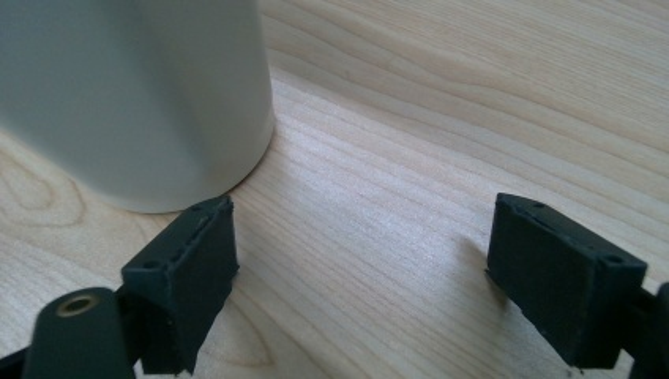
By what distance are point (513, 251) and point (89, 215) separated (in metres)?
0.124

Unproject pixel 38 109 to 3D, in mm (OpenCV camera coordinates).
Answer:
(-54, -15, 62)

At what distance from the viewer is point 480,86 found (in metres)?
0.138

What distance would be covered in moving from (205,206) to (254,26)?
0.045 m

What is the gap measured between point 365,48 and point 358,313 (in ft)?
0.359

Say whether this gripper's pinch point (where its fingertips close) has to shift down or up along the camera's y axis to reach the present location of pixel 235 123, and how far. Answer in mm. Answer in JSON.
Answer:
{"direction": "up", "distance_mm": 24}

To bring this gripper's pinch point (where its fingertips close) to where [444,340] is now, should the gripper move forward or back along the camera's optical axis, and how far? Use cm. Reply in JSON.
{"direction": "back", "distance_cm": 2.0}

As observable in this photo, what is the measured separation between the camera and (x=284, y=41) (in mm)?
150

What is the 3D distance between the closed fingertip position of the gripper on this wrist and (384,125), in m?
0.035

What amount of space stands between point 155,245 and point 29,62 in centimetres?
3.5

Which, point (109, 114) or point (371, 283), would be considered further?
point (371, 283)

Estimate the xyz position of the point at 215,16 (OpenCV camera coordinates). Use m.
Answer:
(-0.024, -0.034, 0.068)

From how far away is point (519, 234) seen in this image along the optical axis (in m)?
0.077

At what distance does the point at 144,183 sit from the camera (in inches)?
3.56

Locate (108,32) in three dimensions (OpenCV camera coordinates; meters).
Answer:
(-0.036, -0.025, 0.054)

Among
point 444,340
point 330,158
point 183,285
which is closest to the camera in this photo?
point 183,285

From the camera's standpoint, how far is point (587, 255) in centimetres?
6.1

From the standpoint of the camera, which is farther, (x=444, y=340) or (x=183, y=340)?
(x=444, y=340)

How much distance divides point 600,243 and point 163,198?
4.15 inches

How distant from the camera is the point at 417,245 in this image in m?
0.105

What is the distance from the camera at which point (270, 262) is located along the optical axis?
10.2 cm

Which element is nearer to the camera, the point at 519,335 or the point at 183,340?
the point at 183,340

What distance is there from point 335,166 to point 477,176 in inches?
1.92

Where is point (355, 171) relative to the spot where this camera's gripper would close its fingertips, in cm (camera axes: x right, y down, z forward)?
(-0.1, -1.3, 0.6)

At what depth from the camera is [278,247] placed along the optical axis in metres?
0.105

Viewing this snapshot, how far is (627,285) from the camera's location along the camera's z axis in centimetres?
5.9

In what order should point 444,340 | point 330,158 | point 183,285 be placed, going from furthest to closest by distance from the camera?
point 330,158
point 444,340
point 183,285
